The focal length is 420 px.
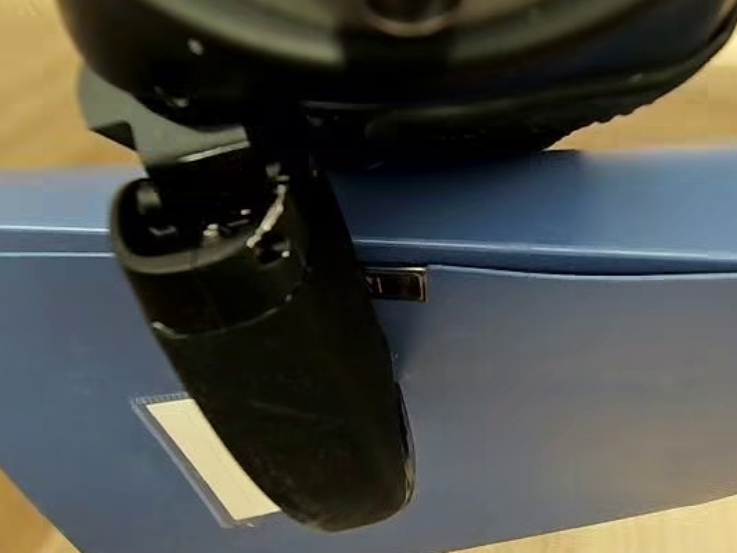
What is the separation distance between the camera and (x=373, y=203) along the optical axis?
0.291 feet

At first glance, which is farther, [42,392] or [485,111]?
[42,392]

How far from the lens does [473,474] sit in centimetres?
12.1

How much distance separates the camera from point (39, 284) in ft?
0.33

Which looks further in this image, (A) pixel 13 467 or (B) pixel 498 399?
(A) pixel 13 467

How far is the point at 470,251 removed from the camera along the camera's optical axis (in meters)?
0.08

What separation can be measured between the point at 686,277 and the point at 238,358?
84 mm

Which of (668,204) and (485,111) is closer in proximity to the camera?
(485,111)

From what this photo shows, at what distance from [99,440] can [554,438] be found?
130 millimetres

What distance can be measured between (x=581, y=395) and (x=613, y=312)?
0.03 meters

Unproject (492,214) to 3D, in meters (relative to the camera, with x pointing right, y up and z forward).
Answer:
(0.025, 0.013, 0.085)

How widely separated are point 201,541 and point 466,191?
160 millimetres

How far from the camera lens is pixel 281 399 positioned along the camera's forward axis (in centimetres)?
6.9

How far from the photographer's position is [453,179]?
3.63 inches

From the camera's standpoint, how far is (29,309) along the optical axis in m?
0.11

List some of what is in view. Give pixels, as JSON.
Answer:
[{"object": "blue folder", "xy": [579, 369]}, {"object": "clear label pocket", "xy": [196, 462]}]

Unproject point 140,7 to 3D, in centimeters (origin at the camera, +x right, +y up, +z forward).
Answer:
(-2.5, 3.0, 4.8)

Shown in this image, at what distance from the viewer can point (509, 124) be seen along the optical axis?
0.07 m
